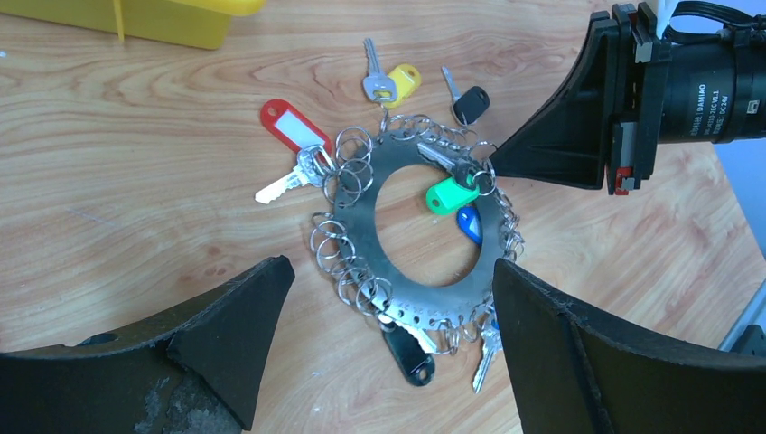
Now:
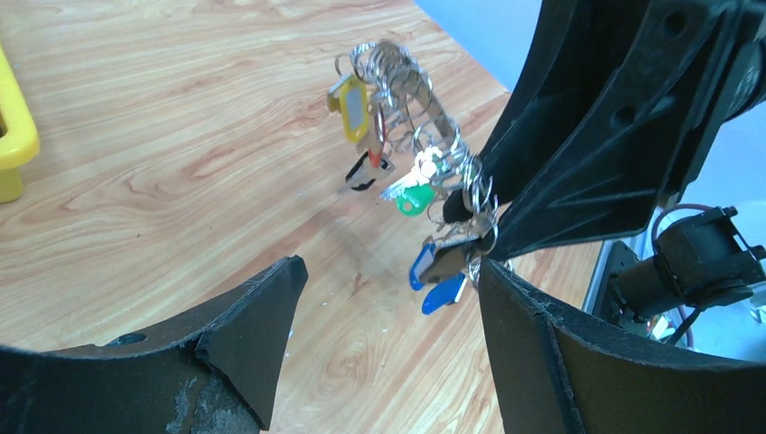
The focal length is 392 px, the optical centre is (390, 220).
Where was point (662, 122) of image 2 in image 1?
moved
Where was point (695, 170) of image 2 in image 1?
moved
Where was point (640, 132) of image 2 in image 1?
moved
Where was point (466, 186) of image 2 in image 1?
moved
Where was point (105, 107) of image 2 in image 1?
out of view
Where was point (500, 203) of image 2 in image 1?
moved
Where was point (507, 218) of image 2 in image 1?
moved
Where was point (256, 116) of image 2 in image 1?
[447, 42]
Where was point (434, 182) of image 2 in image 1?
moved
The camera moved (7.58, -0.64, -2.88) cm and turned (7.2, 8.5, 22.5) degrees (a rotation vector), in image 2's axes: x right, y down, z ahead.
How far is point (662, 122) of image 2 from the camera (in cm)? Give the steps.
Same point in image 1: it moved, so can't triangulate
Depth ~ 15.3 cm
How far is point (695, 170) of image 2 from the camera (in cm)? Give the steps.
Same point in image 1: it moved, so can't triangulate
Depth ~ 17.1 cm
